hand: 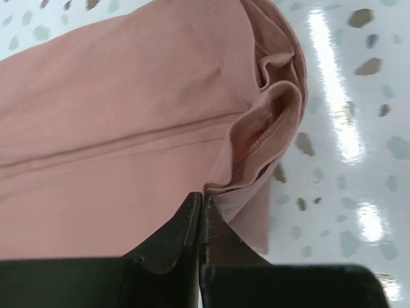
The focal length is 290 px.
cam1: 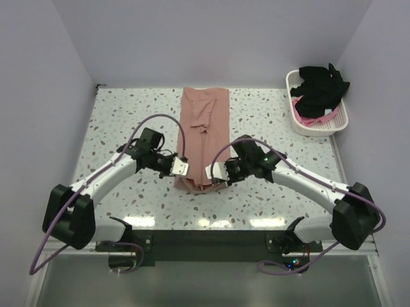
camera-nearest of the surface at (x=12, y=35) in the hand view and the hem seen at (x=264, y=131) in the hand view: The hem seen at (x=264, y=131) in the hand view.
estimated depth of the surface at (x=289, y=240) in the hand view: 22.9cm.
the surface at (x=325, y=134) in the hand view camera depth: 22.7cm.
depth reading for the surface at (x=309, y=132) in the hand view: 23.0cm.
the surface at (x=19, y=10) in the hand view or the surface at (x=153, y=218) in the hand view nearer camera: The surface at (x=153, y=218) in the hand view.
